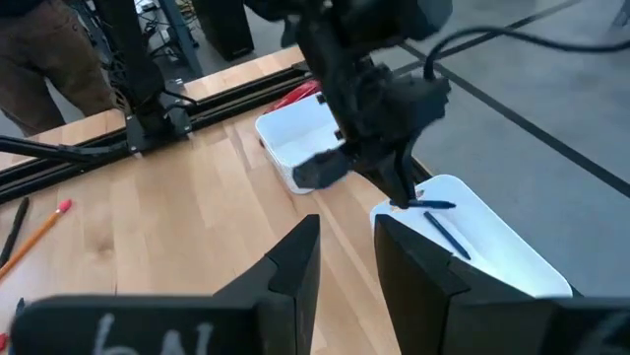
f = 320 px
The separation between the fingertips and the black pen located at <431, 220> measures 40.1 cm.
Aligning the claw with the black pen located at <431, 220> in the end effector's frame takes 16.2 cm to the right and 17.2 cm down.
